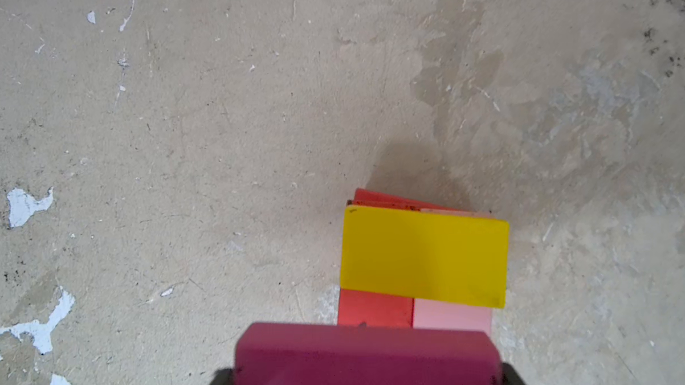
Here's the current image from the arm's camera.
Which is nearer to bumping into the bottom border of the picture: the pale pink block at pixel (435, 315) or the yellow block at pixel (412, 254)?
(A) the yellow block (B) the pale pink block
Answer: B
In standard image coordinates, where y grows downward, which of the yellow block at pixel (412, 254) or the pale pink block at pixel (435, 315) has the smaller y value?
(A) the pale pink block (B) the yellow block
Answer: B
